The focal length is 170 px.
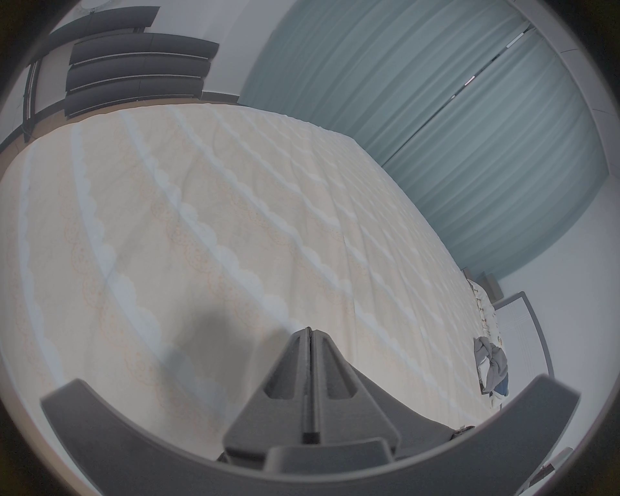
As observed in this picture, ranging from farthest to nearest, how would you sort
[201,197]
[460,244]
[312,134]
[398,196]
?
[460,244]
[398,196]
[312,134]
[201,197]

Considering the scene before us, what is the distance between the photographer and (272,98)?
52.61 inches

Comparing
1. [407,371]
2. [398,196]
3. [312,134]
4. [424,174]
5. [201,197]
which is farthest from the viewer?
[424,174]

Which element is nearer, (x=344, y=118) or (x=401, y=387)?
(x=401, y=387)

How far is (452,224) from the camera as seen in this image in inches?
47.59

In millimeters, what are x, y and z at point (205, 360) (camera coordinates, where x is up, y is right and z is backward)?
(-71, -66, -84)

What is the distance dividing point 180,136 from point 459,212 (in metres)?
1.754

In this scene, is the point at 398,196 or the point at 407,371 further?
the point at 398,196

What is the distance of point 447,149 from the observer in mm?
936

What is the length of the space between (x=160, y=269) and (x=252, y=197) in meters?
0.125

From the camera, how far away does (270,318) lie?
0.124 meters

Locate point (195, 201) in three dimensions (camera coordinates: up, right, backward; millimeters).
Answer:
(46, -110, -140)

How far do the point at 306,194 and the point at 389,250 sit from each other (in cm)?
20.0

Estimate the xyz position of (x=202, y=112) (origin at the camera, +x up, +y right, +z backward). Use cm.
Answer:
(24.2, -19.0, -21.5)

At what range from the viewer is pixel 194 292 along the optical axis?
0.336 ft

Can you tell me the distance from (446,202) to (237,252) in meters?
1.626

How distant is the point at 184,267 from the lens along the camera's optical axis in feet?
0.350

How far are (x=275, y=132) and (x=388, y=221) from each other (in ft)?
1.171

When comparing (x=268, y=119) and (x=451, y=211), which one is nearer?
(x=268, y=119)

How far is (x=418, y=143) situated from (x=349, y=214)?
129.8 centimetres

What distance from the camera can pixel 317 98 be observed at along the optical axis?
1175 millimetres

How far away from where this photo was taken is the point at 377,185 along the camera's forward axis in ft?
1.878

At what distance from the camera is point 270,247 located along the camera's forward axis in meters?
0.163
